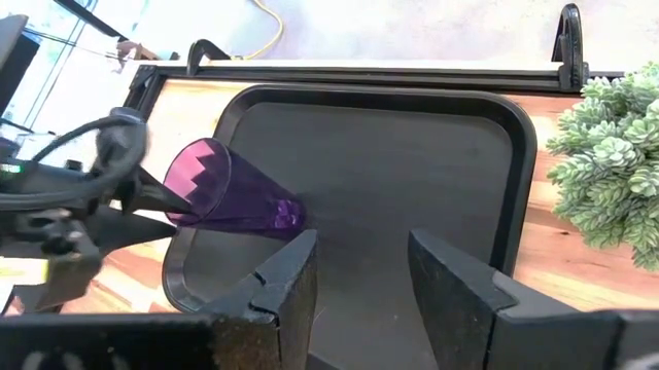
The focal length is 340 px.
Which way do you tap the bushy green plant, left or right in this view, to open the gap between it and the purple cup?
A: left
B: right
B: right
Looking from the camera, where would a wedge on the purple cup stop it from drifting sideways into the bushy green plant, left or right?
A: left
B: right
B: right
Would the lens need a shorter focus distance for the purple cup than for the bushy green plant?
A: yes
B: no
B: no
